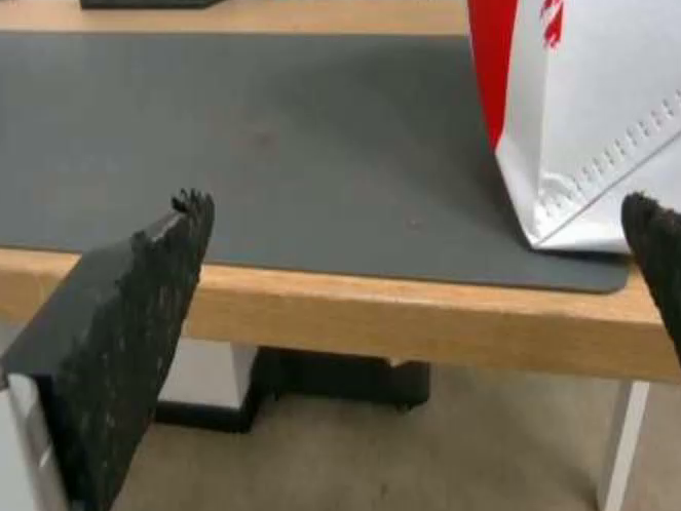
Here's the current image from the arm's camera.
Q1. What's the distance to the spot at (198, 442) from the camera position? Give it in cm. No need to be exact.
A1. 123 centimeters

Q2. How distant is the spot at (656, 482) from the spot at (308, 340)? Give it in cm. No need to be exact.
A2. 110 centimeters

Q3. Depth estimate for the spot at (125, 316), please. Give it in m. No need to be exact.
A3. 0.09 meters

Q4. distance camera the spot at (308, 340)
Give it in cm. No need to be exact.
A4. 25 centimeters

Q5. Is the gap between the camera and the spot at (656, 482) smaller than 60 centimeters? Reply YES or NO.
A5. NO

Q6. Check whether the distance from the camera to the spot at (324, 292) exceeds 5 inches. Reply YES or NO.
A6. YES

